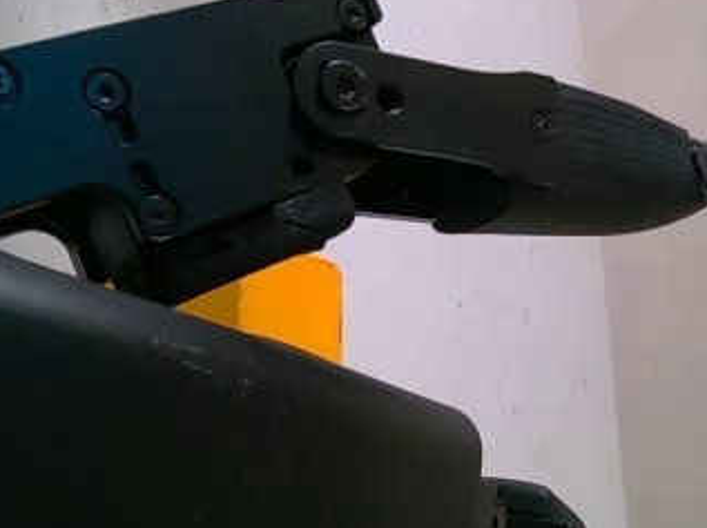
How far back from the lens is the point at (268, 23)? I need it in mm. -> Estimated at 89 mm.
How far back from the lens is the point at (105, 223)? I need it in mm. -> Estimated at 82 mm.
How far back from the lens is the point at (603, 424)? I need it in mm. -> Estimated at 518 mm.
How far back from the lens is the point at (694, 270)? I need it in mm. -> Estimated at 528 mm.
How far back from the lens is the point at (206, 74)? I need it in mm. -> Estimated at 85 mm.
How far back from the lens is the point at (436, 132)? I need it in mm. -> Estimated at 95 mm.
